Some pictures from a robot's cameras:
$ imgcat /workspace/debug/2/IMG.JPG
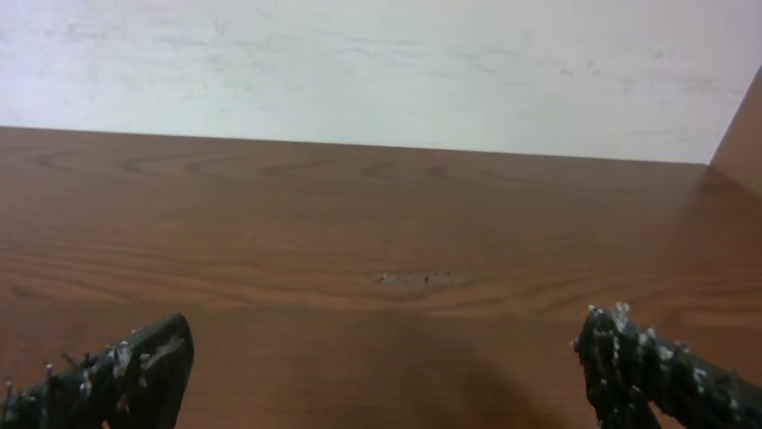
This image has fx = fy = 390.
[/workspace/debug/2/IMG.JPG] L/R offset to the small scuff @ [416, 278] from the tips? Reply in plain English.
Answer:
For the small scuff @ [416, 278]: 3.4 cm to the right.
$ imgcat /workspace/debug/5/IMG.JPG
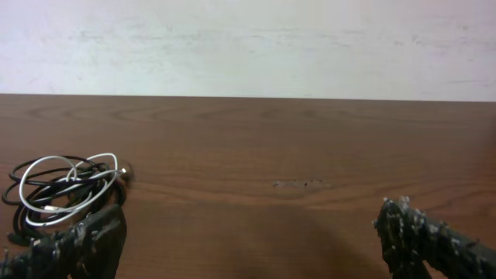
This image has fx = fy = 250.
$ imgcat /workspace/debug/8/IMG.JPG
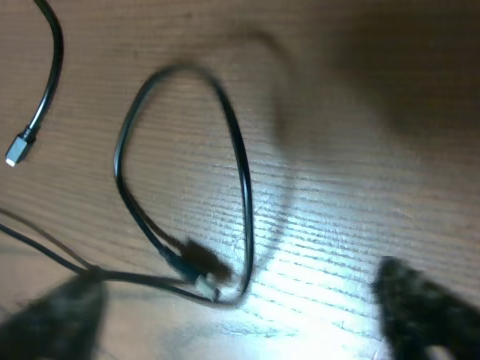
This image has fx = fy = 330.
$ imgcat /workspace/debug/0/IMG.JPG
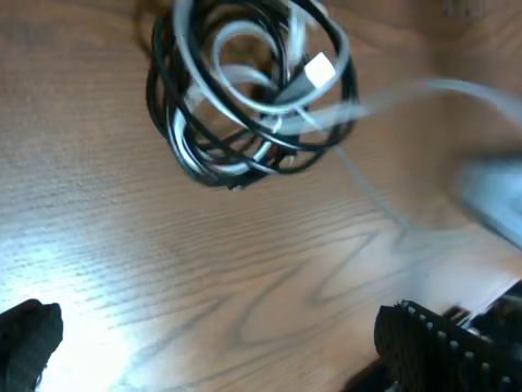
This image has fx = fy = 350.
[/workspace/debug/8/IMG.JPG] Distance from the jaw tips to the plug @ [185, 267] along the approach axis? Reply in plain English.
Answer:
About 8.1 cm along the axis.
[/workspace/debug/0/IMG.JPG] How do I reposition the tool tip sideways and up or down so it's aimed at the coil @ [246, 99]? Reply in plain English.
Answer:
That's 1.6 cm to the right and 3.0 cm up.
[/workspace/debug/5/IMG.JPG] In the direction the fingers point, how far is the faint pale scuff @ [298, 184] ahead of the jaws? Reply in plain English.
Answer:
22.1 cm along the approach axis.
